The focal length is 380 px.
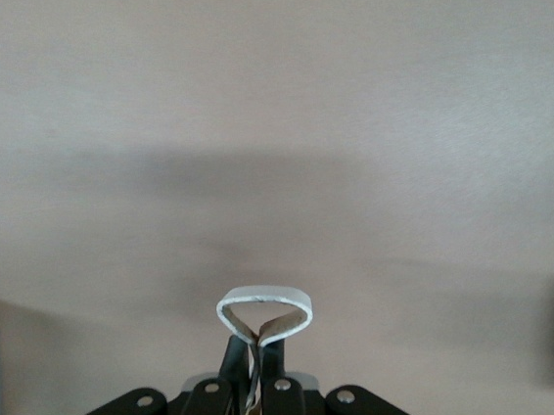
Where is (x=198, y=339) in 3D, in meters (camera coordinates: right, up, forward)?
(-0.058, -0.096, 0.275)

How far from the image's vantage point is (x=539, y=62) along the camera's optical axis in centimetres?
21.6

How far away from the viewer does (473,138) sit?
0.746ft

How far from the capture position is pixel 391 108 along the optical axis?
0.233 metres

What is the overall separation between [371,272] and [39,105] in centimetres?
26.1

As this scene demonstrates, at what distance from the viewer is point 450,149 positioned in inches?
9.07

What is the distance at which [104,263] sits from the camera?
28.0 centimetres

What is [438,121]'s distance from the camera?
9.04 inches

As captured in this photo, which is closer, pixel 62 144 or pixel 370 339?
pixel 370 339

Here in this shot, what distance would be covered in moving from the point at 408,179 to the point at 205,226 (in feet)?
0.454

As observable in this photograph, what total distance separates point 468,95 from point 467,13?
4.6cm

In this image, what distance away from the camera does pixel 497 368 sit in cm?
24.1

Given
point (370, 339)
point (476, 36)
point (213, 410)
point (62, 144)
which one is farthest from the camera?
point (62, 144)

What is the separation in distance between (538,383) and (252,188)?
226 millimetres

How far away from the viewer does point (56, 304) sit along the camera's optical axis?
292 mm

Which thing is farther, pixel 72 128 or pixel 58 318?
pixel 58 318

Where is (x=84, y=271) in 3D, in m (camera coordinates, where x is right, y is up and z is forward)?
(-0.145, -0.048, 0.284)

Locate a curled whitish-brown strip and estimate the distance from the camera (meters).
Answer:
(264, 309), 0.262 meters
